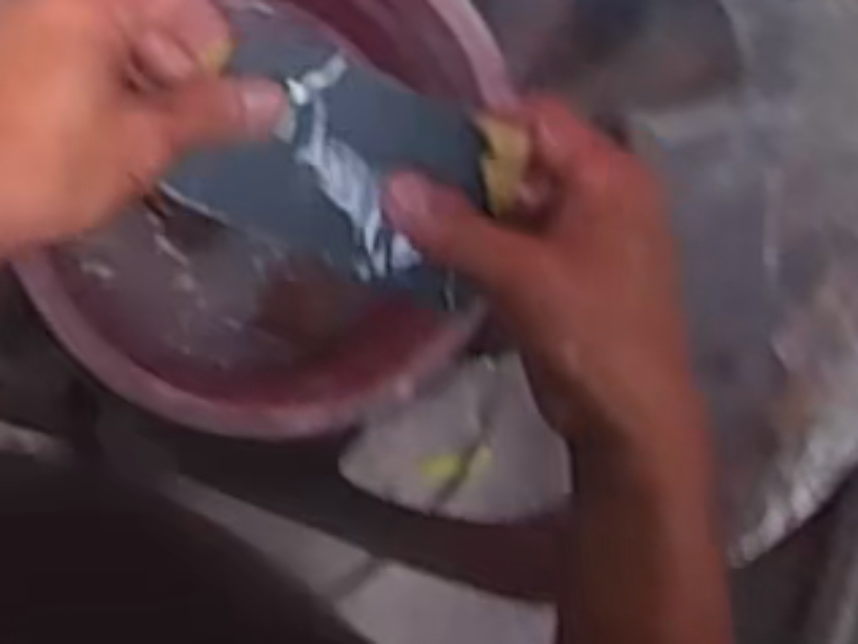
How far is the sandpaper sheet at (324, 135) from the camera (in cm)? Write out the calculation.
Edge pixels: (162, 177), (453, 297)
True size: about 10.7 cm
Apparent size = sqrt((453 - 162)^2 + (297 - 177)^2) = 315 px
Focal length: about 1560 px
Depth = focal length * true size / apparent size = 1560 * 10.7 / 315 = 53.0 cm
